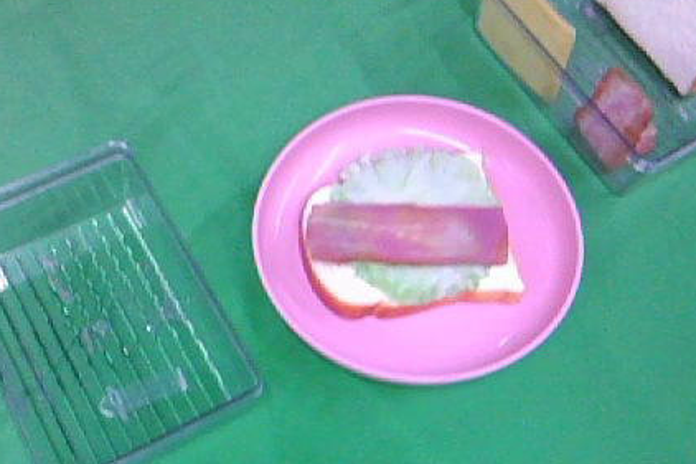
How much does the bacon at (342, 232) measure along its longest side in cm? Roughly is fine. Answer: 13 centimetres
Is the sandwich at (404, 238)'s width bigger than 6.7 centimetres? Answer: yes
